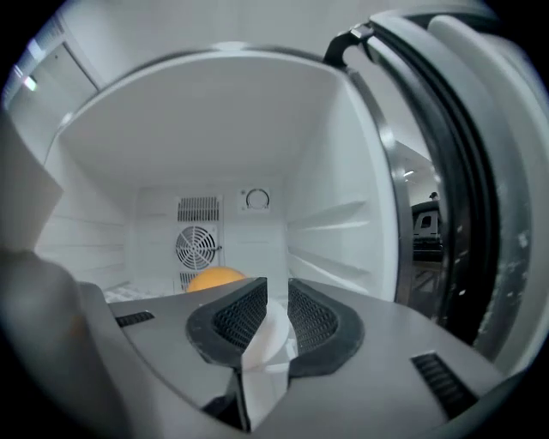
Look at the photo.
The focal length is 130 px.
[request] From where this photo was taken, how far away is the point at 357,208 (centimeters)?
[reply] Around 7.5 centimeters
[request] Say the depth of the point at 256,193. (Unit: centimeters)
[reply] Around 25.9 centimeters
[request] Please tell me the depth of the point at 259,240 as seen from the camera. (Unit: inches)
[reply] Around 9.8 inches
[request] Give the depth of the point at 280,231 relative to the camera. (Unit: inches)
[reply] Around 10.0 inches
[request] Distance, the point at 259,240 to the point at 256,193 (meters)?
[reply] Around 0.095 meters
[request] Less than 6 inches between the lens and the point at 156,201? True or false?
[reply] False
